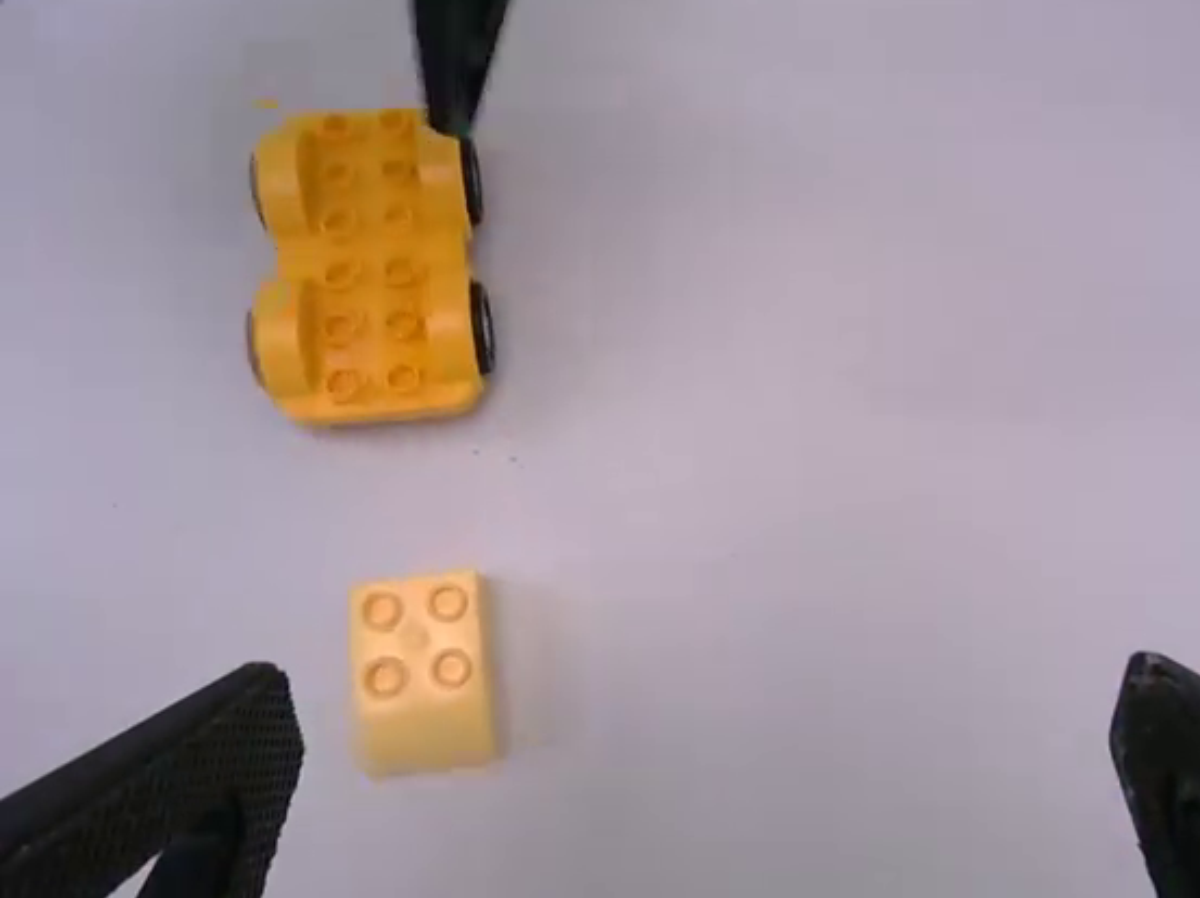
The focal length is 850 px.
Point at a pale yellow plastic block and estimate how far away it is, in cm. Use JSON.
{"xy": [422, 666], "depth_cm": 20.5}
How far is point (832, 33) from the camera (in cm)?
30.5
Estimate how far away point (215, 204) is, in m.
0.260
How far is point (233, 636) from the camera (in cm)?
22.4
